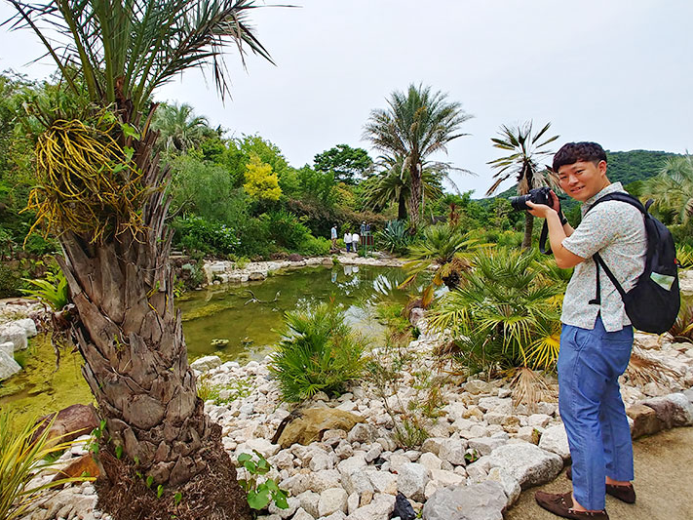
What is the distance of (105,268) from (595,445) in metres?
2.45

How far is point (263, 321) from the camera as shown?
8131 mm

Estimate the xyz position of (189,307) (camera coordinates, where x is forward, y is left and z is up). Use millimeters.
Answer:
(9276, 3988, -1179)

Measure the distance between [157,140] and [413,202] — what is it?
19.6 metres

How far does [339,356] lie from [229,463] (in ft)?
6.45

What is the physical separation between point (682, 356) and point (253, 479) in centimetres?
489

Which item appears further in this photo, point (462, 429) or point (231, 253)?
point (231, 253)

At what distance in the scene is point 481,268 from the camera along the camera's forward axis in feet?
14.7

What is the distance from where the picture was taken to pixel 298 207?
862 inches

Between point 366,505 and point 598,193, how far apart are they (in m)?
2.10

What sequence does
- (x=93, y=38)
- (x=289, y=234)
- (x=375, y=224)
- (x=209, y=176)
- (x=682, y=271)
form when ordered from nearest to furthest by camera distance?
(x=93, y=38) → (x=682, y=271) → (x=209, y=176) → (x=289, y=234) → (x=375, y=224)

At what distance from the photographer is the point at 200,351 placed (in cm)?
638

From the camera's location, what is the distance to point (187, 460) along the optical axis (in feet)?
6.04

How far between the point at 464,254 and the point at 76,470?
5249 mm

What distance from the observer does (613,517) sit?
209cm

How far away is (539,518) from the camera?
2.11 meters

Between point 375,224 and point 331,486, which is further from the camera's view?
point 375,224

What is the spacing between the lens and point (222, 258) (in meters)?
15.3

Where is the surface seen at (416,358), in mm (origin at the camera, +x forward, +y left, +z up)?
(4803, -850, -1204)

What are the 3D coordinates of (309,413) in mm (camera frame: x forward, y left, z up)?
(3315, 336, -1312)

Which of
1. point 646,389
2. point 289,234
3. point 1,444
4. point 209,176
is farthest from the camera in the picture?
point 289,234

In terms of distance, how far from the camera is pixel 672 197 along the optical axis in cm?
2107

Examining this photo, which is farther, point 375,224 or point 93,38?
point 375,224
